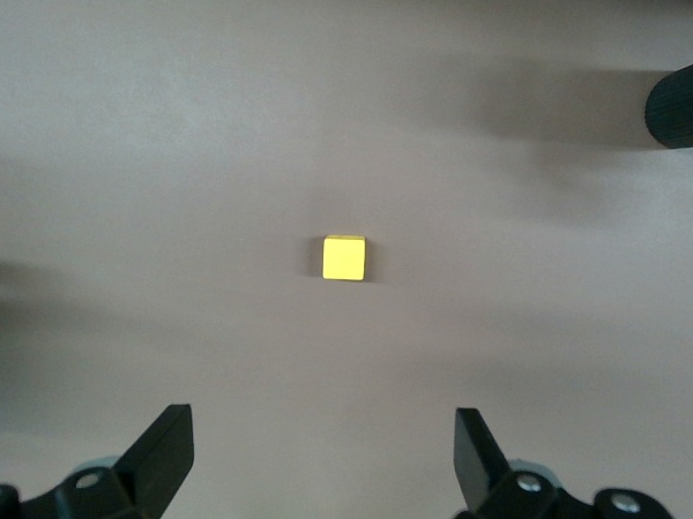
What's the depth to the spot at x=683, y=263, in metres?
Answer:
about 0.580 metres
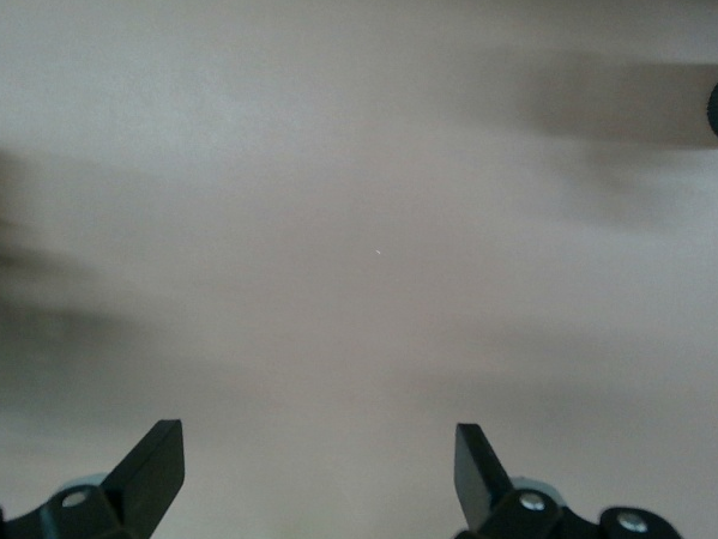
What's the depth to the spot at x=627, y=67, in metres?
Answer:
about 0.547 metres
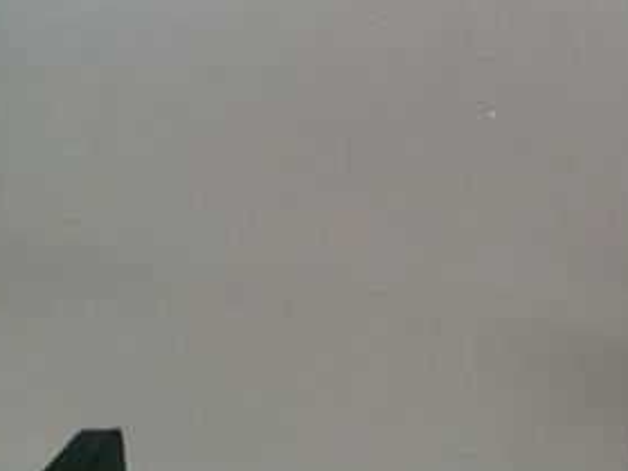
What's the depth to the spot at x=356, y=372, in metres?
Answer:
about 0.639 metres
